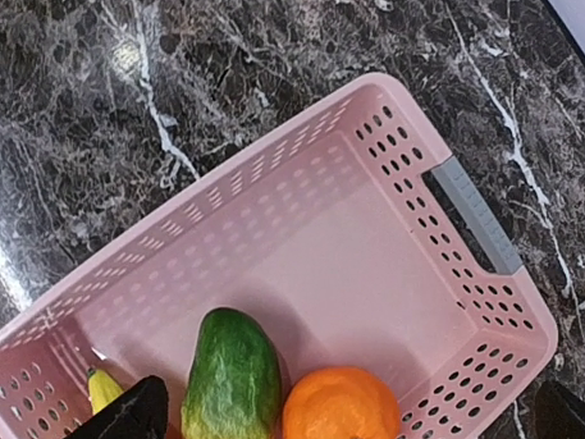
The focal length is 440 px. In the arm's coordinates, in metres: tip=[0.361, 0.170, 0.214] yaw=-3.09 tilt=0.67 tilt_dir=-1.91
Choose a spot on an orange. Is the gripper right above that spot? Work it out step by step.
Orange: at (342, 416)
Spot straight below the gripper: (265, 313)
Gap right in the picture ≈ 0.036 m
Gap up in the picture ≈ -0.054 m
Picture right, in the arm's axes = (cos(yaw), sin(yaw)) = (cos(-3.09), sin(-3.09)) = (-0.999, -0.052)
Picture up, in the arm's axes = (-sin(yaw), cos(yaw)) = (0.052, -0.999)
Move = gap right × picture right + gap up × picture up = 0.036 × (-0.999, -0.052) + (-0.054) × (0.052, -0.999) = (-0.039, 0.052) m
Goal = tip + move = (0.361, 0.170) + (-0.039, 0.052) = (0.322, 0.222) m
Length of the move = √((-0.039)² + 0.052²) = 0.065 m
Lined up (within 0.02 m)? 0.065 ≥ 0.02, so no
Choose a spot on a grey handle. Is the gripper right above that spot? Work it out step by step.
Grey handle: at (451, 174)
Spot straight below the gripper: (265, 313)
Gap right in the picture ≈ 0.093 m
Gap up in the picture ≈ 0.081 m
Picture right, in the arm's axes = (cos(yaw), sin(yaw)) = (cos(-3.09), sin(-3.09)) = (-0.999, -0.052)
Picture up, in the arm's axes = (-sin(yaw), cos(yaw)) = (0.052, -0.999)
Move = gap right × picture right + gap up × picture up = 0.093 × (-0.999, -0.052) + 0.081 × (0.052, -0.999) = (-0.089, -0.086) m
Goal = tip + move = (0.361, 0.170) + (-0.089, -0.086) = (0.272, 0.084) m
Length of the move = √((-0.089)² + (-0.086)²) = 0.124 m
Lined up (within 0.02 m)? 0.124 ≥ 0.02, so no
